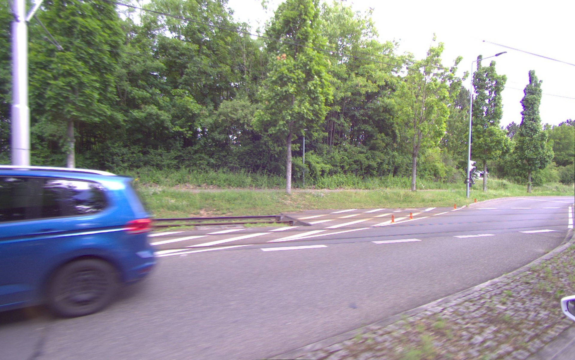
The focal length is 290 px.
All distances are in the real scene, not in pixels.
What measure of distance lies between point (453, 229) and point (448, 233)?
809 mm

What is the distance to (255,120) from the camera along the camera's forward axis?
15.6 meters

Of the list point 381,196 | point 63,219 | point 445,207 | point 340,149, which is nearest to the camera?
point 63,219

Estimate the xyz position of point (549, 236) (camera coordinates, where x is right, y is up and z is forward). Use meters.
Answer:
(7.56, -1.52, 8.60)

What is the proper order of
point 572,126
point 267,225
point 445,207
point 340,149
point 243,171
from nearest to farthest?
point 267,225
point 445,207
point 243,171
point 340,149
point 572,126

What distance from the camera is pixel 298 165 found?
20481mm

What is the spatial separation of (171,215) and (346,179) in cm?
2050

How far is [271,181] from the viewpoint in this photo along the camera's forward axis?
19959 mm

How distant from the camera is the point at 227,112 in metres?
19.0

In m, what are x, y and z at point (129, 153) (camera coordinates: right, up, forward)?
(-9.64, 1.65, 17.71)

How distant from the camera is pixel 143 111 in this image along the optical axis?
16.6 meters

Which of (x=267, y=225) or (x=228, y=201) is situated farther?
(x=228, y=201)

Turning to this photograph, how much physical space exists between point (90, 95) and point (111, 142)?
19.4 ft

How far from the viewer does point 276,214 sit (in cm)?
1281

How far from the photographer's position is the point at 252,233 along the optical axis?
8263 mm

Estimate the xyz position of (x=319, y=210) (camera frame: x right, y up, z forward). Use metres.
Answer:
(1.39, -1.25, 13.78)

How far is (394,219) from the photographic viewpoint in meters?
11.6

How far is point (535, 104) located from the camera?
3352cm

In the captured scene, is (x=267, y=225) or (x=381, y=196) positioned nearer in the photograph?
(x=267, y=225)

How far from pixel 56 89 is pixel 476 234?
14922 millimetres

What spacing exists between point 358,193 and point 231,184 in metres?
7.94

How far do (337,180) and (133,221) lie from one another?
20.2m

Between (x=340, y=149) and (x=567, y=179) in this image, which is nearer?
(x=340, y=149)
